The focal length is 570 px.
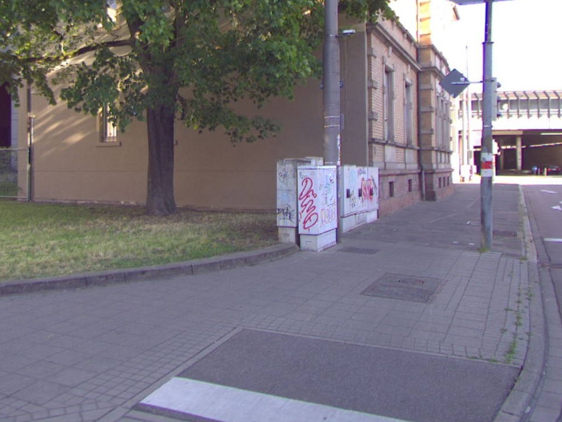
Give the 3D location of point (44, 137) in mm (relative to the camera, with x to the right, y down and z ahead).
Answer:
(-8846, -2588, 20300)

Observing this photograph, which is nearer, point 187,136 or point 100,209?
point 100,209

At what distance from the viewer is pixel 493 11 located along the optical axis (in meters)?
10.9

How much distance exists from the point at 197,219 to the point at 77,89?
4.10 metres

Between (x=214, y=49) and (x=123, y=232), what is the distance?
406 centimetres

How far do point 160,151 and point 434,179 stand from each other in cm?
1308

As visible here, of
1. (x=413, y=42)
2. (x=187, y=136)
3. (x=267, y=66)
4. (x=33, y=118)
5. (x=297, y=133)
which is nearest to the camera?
(x=267, y=66)

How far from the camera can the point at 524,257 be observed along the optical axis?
10.3 metres

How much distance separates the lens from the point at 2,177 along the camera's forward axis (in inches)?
1089

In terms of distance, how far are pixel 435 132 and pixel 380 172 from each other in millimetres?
8390

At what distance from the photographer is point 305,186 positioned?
990cm

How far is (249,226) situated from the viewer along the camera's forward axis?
38.6 feet

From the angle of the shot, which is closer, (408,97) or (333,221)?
(333,221)

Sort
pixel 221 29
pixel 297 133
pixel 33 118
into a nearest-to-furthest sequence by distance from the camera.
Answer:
pixel 221 29, pixel 297 133, pixel 33 118

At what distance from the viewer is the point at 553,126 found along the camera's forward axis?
84.5m

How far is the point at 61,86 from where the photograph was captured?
999cm

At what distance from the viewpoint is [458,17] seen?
1378 inches

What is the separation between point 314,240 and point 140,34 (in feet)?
14.3

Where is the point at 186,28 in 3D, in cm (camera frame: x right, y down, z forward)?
(-179, -336, 1059)

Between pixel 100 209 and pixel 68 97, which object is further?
pixel 100 209

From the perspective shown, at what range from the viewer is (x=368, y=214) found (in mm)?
14671

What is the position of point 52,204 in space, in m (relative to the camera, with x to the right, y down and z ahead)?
(-7.33, -0.15, 17.61)

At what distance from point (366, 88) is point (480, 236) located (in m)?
5.21
